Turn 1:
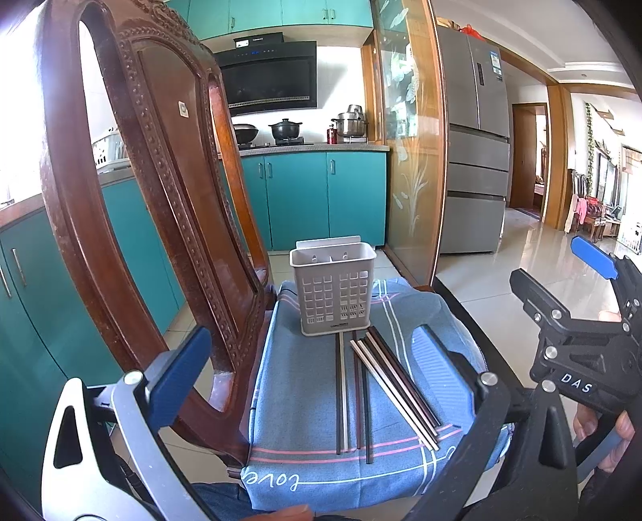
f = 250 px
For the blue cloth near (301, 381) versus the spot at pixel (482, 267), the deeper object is the spot at pixel (482, 267).
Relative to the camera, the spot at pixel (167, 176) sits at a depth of 211 millimetres.
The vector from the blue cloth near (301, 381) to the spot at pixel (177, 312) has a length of 1072 millimetres.
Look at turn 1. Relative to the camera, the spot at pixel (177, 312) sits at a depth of 1172 millimetres.
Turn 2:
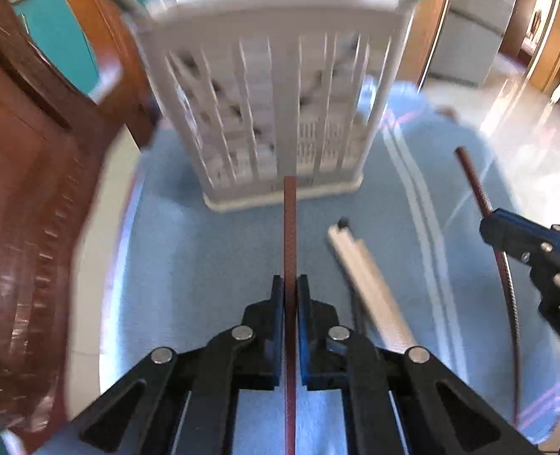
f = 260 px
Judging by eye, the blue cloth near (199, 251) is 180 millimetres from the camera.
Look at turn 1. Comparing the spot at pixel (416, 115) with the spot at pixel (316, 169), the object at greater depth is the spot at pixel (316, 169).
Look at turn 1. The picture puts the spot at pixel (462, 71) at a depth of 1126 millimetres.
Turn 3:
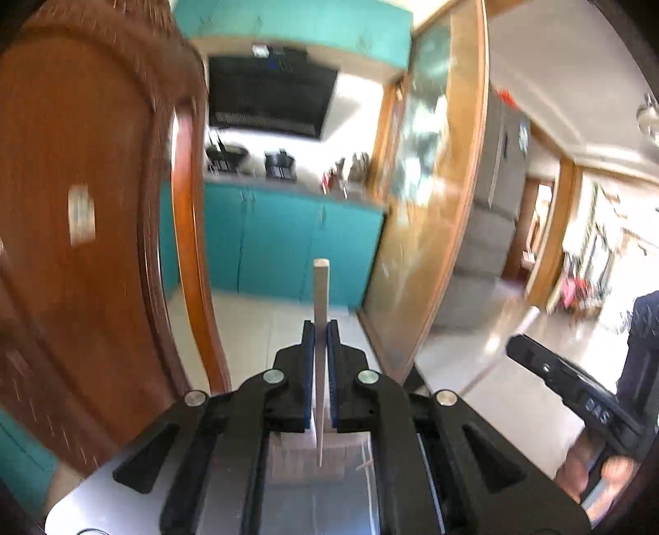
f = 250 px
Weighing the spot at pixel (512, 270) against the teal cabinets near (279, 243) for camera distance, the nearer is the teal cabinets near (279, 243).
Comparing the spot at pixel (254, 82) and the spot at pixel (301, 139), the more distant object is the spot at pixel (301, 139).
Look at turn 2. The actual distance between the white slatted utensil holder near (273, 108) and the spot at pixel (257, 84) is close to 17 millimetres.
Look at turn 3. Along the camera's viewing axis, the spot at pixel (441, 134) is 1004 millimetres out.
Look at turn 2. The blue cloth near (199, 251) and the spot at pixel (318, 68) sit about 141 millimetres from each other.
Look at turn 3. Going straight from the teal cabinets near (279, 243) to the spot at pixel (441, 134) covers 1092 millimetres.
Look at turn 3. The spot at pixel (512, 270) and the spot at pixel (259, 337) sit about 4545 millimetres from each other.
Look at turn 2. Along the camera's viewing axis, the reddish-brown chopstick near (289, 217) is 137 millimetres out.
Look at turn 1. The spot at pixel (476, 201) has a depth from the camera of 1521 millimetres.
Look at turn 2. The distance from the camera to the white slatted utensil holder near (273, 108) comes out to 124 millimetres.
